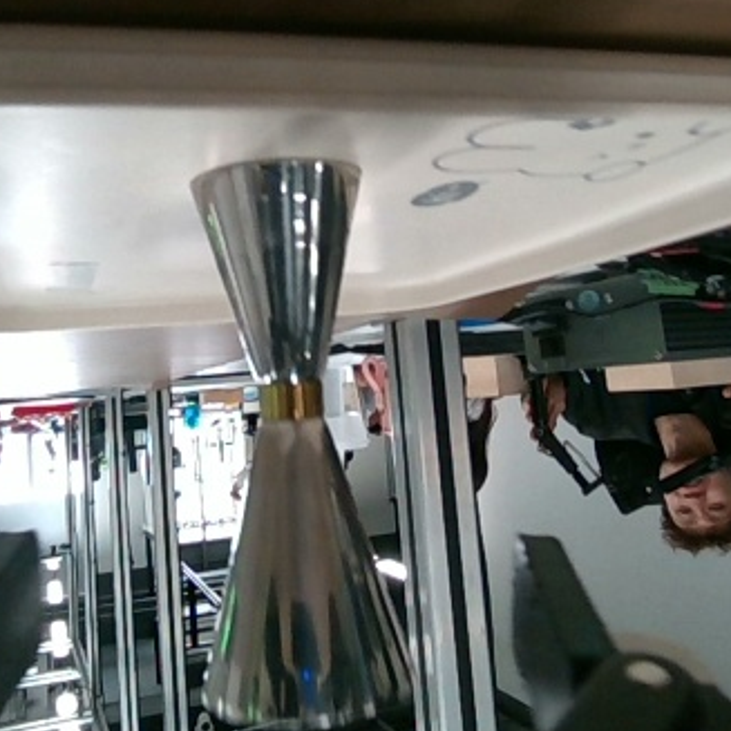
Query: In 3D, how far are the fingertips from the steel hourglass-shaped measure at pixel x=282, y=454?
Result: 3.6 centimetres
